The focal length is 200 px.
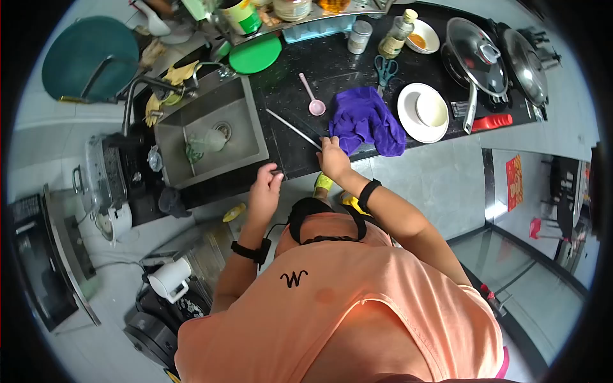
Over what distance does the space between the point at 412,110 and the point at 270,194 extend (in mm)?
511

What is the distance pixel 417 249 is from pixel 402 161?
1.245 metres

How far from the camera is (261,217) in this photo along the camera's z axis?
438 millimetres

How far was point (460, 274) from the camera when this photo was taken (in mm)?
230

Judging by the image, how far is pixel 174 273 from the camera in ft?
2.830

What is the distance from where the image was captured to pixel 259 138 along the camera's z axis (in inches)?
24.70

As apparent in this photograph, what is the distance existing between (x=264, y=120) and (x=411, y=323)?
0.645 m

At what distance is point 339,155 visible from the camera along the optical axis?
1.590 ft

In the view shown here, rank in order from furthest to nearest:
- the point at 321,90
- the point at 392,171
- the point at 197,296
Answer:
1. the point at 392,171
2. the point at 197,296
3. the point at 321,90

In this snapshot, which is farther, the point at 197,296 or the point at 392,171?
the point at 392,171

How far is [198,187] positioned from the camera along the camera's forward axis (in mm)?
1013

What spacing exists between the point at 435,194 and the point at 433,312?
157.3 cm

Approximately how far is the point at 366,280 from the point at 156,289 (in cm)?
101.4

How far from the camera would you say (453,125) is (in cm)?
54.3

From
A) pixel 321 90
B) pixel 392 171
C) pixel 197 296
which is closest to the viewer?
pixel 321 90

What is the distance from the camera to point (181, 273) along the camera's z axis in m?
0.884

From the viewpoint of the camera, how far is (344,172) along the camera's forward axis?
0.459m

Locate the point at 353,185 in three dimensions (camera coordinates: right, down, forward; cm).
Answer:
(11.0, -1.4, 43.8)

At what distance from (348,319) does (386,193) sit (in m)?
0.297

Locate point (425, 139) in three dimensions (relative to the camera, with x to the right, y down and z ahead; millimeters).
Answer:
(387, -170, 531)

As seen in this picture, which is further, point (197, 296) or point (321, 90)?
point (197, 296)

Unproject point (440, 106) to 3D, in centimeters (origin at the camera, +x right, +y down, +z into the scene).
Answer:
(45.6, -28.7, 49.7)
